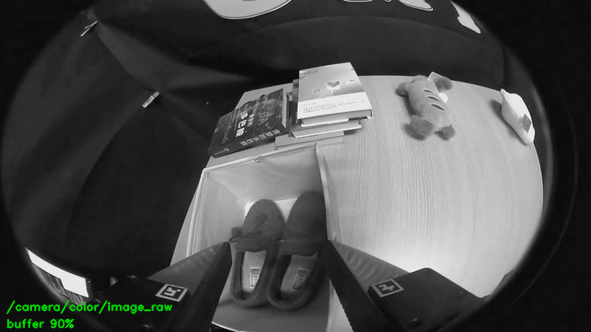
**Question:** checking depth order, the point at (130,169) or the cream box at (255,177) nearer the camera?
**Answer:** The cream box at (255,177)

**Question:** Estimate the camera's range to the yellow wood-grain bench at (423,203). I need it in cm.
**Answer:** 29.8 cm

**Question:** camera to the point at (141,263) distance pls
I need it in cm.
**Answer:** 53.9 cm

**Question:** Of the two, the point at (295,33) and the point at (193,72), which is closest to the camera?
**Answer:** The point at (295,33)

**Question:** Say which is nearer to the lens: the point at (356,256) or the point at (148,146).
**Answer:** The point at (356,256)

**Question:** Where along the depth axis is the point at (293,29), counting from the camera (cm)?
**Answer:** 46.8 cm

